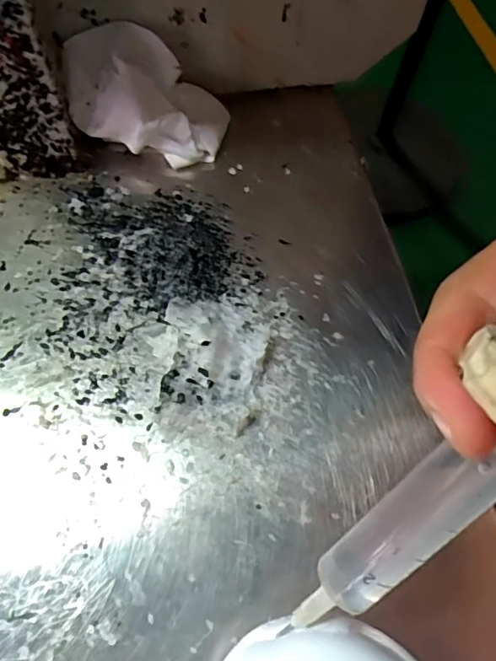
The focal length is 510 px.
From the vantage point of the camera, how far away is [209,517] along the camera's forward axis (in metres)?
0.20

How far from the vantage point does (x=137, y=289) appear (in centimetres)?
24.2

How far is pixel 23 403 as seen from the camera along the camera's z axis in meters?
0.22

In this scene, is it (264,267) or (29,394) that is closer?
(29,394)

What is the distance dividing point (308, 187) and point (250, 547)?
0.612 ft

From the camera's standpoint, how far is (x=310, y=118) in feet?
0.98

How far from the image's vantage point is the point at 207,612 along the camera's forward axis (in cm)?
18.9

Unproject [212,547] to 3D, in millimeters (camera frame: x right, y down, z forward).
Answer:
(-14, 85, 199)

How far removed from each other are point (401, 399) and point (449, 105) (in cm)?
161.2

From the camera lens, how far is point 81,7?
0.24 metres

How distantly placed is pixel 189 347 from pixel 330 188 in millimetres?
127

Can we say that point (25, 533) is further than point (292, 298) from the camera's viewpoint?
No

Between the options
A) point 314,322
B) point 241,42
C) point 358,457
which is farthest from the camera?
point 241,42

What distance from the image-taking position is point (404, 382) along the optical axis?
0.752 ft

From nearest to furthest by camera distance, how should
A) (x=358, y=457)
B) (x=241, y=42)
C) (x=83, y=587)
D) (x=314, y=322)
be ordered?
(x=83, y=587)
(x=358, y=457)
(x=314, y=322)
(x=241, y=42)

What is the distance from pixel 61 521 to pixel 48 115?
184 mm

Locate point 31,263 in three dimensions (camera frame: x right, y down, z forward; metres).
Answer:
(-0.106, -0.033, 0.248)

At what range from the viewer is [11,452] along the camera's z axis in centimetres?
21.0

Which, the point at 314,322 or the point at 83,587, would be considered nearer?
the point at 83,587

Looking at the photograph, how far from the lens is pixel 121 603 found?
0.622ft

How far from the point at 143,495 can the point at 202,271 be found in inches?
4.19

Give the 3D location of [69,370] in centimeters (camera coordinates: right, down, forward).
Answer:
(-7.9, 1.8, 22.6)
